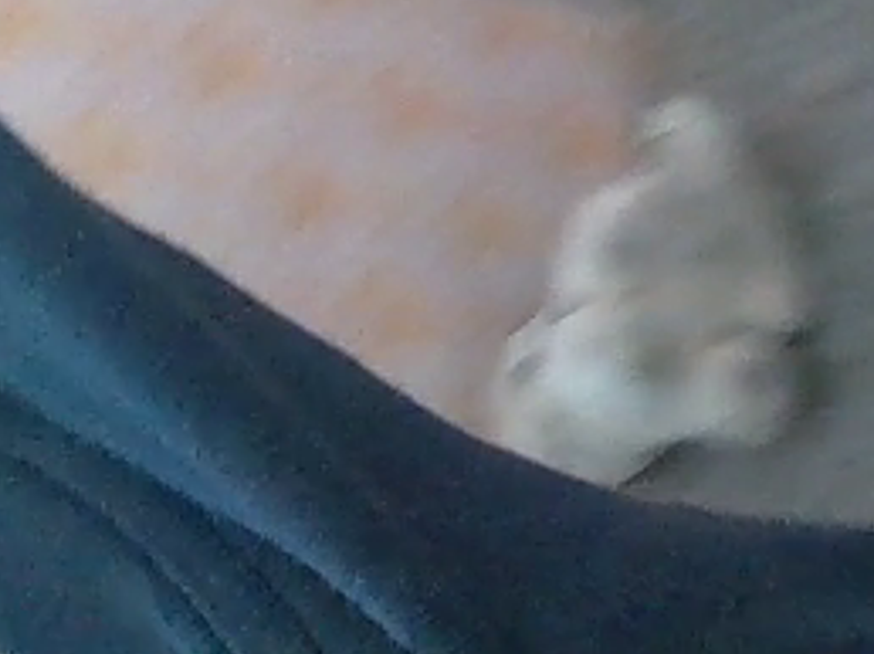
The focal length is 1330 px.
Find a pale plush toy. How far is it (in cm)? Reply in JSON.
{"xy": [662, 313], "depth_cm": 66.3}
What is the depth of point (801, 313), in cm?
69.0
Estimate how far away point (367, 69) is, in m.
0.867
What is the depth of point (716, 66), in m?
0.819
